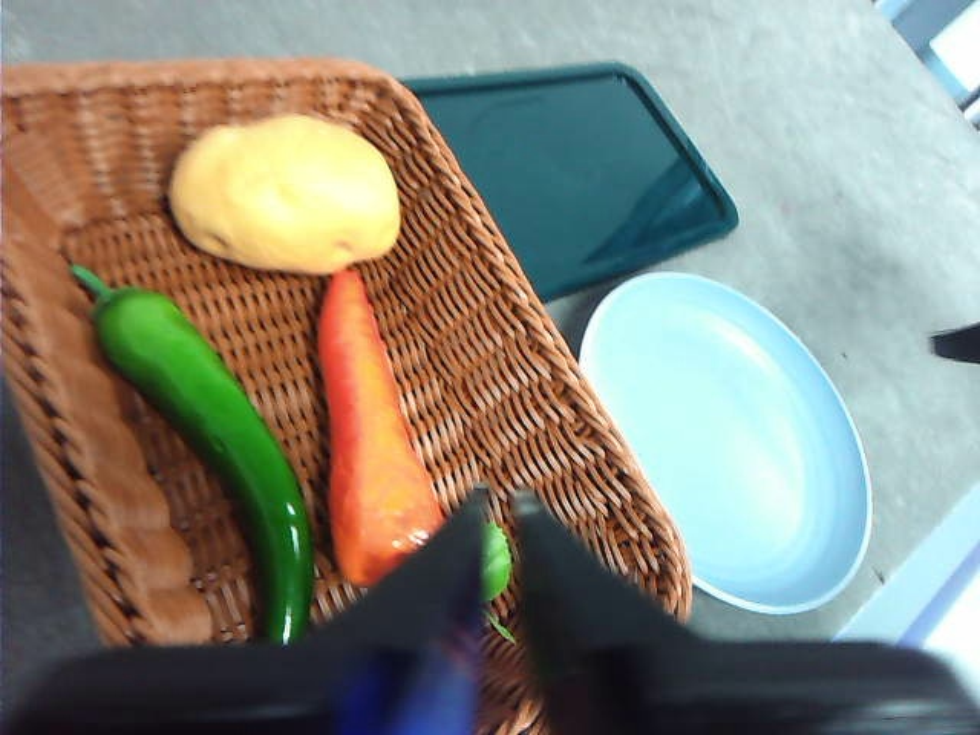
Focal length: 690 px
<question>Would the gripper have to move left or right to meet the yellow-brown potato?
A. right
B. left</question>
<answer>B</answer>
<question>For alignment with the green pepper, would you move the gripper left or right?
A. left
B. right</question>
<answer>A</answer>
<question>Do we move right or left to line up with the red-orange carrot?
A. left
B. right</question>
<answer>A</answer>
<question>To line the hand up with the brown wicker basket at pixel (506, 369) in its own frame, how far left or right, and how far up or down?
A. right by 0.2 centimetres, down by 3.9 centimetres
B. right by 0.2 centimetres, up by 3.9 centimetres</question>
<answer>A</answer>
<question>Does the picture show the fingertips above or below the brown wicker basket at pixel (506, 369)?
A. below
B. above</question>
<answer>A</answer>
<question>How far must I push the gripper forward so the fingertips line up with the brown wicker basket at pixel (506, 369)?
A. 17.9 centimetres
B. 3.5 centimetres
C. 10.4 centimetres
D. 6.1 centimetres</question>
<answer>A</answer>
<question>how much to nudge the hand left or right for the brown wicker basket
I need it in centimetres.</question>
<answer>Right by 0.2 centimetres.</answer>
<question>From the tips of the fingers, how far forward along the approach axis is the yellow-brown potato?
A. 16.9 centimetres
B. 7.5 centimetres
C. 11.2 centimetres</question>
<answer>A</answer>
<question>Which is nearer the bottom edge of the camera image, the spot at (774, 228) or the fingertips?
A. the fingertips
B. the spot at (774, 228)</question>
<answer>A</answer>
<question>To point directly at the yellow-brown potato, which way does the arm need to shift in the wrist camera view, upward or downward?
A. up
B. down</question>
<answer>A</answer>
